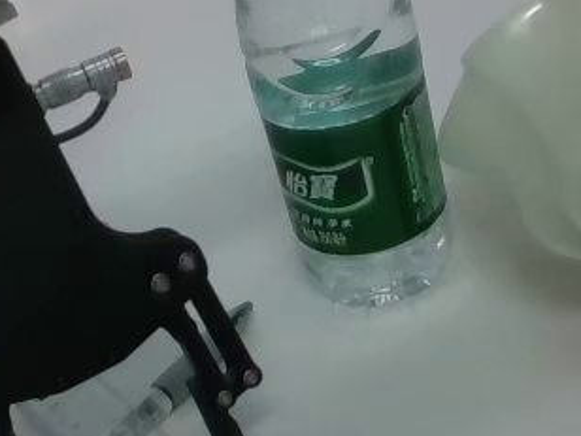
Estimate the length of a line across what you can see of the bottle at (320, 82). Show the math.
Physical size ≈ 5.8 cm
Edges: (253, 97), (421, 61)
Apparent size = √((421 - 253)² + (97 - 61)²) = 172 px
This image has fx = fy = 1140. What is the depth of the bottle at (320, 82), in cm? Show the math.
Distance from the camera = focal length · physical size / apparent size = 1140 · 5.8 / 172 = 38.4 cm
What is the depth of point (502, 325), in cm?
40.8
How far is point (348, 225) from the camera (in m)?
0.406
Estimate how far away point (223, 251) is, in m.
0.487
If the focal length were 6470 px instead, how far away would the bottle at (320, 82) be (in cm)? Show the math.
Distance from the camera = focal length · physical size / apparent size = 6470 · 5.8 / 172 = 218.2 cm
